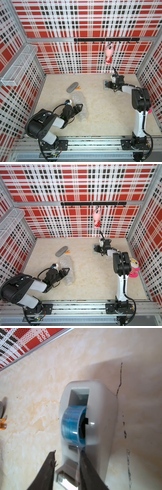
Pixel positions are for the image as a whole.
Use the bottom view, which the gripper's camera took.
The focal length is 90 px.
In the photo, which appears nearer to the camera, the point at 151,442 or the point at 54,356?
the point at 151,442

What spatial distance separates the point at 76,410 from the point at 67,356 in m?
0.145

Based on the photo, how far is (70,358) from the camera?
0.184 metres

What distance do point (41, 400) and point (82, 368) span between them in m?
0.115

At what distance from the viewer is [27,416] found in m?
0.217

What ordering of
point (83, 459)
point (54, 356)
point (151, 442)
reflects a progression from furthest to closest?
1. point (54, 356)
2. point (151, 442)
3. point (83, 459)

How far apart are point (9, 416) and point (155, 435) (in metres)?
0.351

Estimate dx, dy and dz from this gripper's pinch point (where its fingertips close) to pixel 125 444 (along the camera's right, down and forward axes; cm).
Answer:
(6.7, -1.1, 2.3)

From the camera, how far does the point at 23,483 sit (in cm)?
18.2

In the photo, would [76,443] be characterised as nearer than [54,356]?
Yes

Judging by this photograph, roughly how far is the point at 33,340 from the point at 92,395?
336mm

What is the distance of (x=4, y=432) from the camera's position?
26.1 centimetres

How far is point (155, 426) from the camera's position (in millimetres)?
110

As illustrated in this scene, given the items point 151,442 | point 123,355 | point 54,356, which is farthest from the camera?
point 54,356

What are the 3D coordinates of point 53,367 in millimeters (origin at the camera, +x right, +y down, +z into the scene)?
(-66, -91, 204)

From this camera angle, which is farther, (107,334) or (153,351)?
(107,334)

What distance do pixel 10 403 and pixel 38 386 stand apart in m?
0.155

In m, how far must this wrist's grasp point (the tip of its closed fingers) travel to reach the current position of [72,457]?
0.016

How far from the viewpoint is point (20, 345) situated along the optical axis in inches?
12.25

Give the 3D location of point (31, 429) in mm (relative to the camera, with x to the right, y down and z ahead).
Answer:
(-120, 46, 202)

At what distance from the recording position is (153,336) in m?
0.126

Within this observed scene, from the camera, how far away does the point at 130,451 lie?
11.5 cm

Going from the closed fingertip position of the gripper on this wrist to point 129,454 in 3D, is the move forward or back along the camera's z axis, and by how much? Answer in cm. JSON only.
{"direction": "forward", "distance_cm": 2.0}

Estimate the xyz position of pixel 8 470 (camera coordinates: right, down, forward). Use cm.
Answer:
(-19.3, 15.5, 21.6)

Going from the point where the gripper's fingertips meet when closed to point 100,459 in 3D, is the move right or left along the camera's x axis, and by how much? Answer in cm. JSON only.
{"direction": "right", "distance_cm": 3.4}

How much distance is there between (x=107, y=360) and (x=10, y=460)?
31.5 centimetres

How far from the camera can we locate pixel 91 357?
162mm
